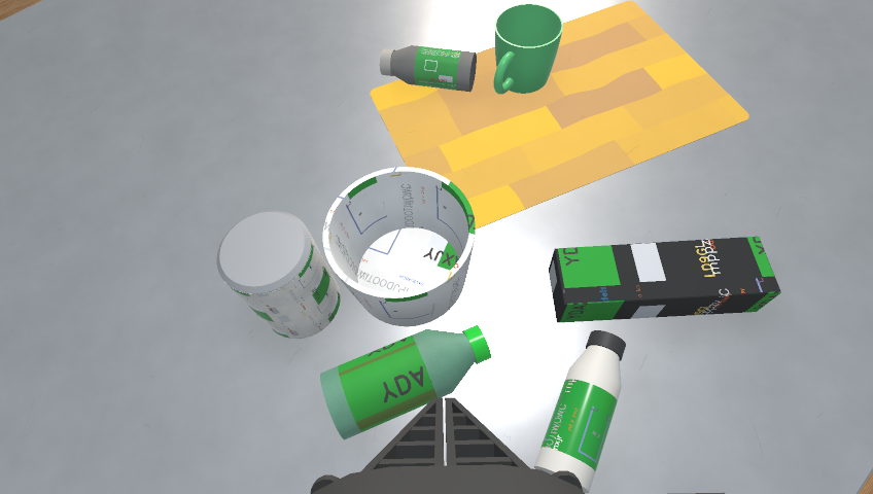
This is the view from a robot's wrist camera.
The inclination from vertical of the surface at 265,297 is 1°.
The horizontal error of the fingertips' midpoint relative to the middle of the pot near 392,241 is 195 millimetres.
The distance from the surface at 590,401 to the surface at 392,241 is 238 millimetres.
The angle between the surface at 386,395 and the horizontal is 35°.
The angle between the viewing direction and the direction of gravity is 29°.
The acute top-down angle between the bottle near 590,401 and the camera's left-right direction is 64°.
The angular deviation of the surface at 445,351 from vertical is 60°.
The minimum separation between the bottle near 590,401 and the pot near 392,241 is 114 millimetres.
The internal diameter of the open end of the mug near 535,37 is 71 millimetres.
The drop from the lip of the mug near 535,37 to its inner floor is 67 millimetres.
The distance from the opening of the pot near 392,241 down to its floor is 83 millimetres.
